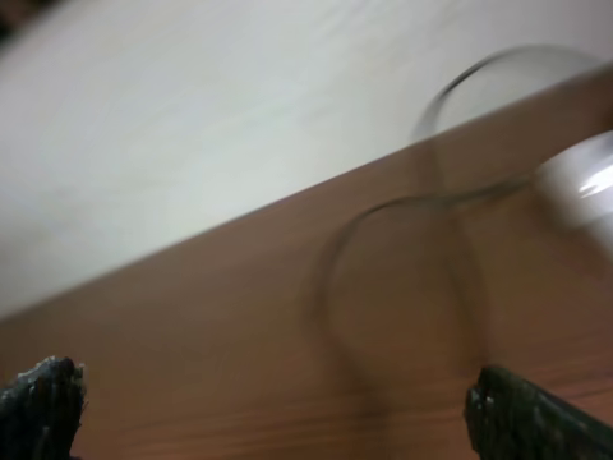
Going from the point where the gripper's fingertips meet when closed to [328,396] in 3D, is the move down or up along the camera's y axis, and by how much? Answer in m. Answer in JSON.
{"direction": "down", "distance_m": 0.089}

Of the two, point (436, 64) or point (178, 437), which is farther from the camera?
point (436, 64)

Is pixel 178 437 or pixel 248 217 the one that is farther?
pixel 248 217

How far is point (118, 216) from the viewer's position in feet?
2.294

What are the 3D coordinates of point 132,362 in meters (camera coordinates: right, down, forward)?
(-0.203, 0.154, 0.468)

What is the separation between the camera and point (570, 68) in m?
0.535

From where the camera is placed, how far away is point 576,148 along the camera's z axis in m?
0.316

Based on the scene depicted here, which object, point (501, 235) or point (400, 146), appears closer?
point (501, 235)

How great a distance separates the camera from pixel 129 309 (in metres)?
0.587

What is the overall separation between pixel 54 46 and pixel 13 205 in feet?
1.015

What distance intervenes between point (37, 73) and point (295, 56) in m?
0.383

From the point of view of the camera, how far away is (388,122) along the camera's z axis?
1.917 feet

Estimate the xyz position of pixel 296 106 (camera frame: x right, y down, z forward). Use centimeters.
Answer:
(-1.4, -17.2, 58.0)

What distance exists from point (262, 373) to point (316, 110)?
0.371m

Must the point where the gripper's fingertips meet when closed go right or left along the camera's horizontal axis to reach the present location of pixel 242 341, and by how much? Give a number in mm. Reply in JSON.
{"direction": "left", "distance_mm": 58}

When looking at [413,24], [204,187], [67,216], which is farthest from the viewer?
[67,216]

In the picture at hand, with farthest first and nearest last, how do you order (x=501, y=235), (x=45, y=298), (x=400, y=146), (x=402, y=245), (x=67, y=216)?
(x=45, y=298) > (x=67, y=216) > (x=400, y=146) > (x=402, y=245) > (x=501, y=235)

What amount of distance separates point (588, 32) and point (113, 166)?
677 millimetres

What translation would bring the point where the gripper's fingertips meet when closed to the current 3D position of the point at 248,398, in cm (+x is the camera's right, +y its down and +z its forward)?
(-4.2, 10.6, 24.9)

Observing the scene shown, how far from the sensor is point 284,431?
30.1 cm

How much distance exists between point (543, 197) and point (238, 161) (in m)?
0.408

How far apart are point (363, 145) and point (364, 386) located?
15.09 inches

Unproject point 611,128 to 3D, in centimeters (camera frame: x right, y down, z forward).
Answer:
(29.7, -9.9, 42.1)

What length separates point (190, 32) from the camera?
54.0 cm

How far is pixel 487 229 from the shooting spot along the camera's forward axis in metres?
0.381

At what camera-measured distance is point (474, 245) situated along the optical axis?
0.372 metres

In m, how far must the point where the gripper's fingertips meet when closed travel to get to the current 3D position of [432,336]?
0.244
